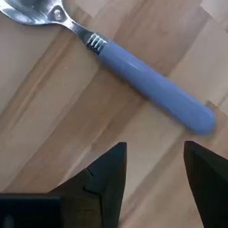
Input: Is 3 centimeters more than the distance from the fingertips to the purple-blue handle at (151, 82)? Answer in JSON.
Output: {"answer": false}
